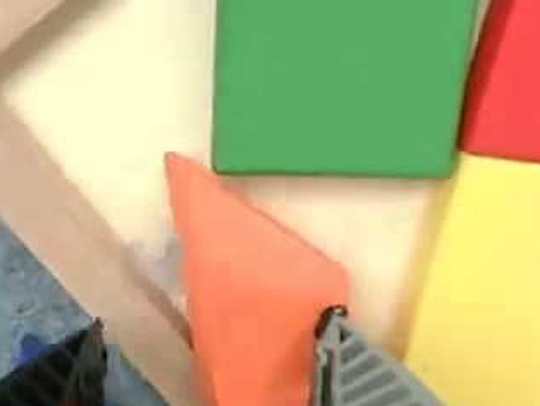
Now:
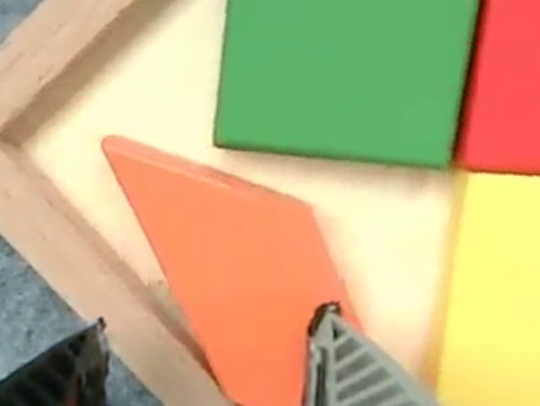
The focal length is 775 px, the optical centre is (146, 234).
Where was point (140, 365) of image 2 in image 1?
[116, 332]
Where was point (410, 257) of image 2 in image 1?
[397, 230]
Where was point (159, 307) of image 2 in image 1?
[137, 271]
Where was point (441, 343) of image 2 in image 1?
[414, 312]
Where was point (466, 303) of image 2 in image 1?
[451, 282]
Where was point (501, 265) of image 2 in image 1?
[490, 247]
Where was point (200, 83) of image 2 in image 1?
[197, 37]
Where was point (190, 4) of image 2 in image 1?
out of view
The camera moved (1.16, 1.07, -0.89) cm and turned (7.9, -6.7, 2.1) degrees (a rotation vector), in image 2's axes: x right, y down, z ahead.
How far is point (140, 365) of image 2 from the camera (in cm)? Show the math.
Same point in image 1: (116, 332)
Lens distortion: small
Corrected for the turn = (116, 332) rotated by (-7.9, 6.7, -2.1) degrees = (213, 443)
Shift in y = 443 − 365 = 78 px
Pixels from centre = 443 − 234 = 209 px
Depth = (focal length × move down − pixels from centre × move ahead) / shift = (775 × 1.07 − 209 × (-0.89)) / 78 = (829.25 − (-186.01)) / 78 = 1015.26 / 78 = 13.0 cm
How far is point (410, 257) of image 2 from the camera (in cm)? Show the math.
Same point in image 1: (397, 230)
Lens distortion: small
Corrected for the turn = (397, 230) rotated by (-7.9, 6.7, -2.1) degrees = (506, 328)
Shift in x = 506 − 410 = 96 px
Pixels from centre = 506 − 146 = 360 px
Depth = (focal length × move right − pixels from centre × move ahead) / shift = (775 × 1.16 − 360 × (-0.89)) / 96 = (899 − (-320.4)) / 96 = 1219.4 / 96 = 12.7 cm
